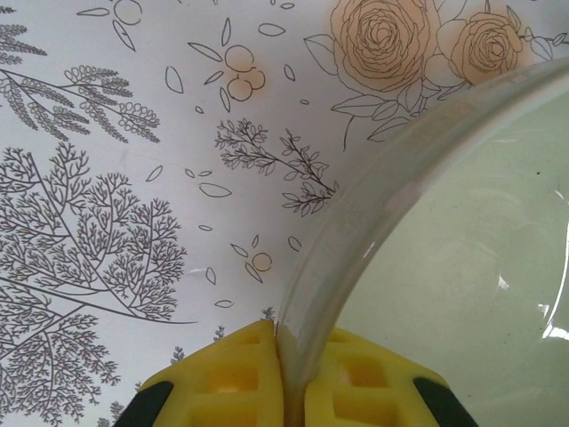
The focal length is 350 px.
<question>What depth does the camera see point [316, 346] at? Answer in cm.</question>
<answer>about 6.2 centimeters</answer>
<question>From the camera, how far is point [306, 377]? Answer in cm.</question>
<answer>about 6.3 centimeters</answer>
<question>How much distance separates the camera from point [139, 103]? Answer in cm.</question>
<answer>about 11.4 centimeters</answer>
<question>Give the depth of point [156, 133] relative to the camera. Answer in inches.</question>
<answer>about 4.6 inches</answer>
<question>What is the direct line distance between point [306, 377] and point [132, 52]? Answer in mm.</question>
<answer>about 109 millimeters</answer>
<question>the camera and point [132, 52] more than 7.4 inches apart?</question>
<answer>no</answer>
